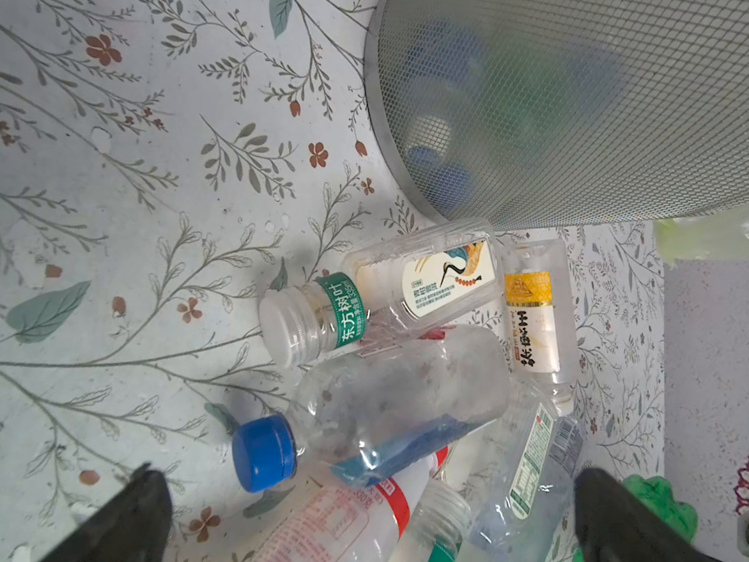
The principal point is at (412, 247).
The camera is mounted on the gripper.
1. how far away is the blue-capped bottle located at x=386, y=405 from the gripper's fingertips in x, y and z? use centimetres and camera axes x forward, y left, z up, measuring from the fingertips.
(13.6, -0.5, -2.7)
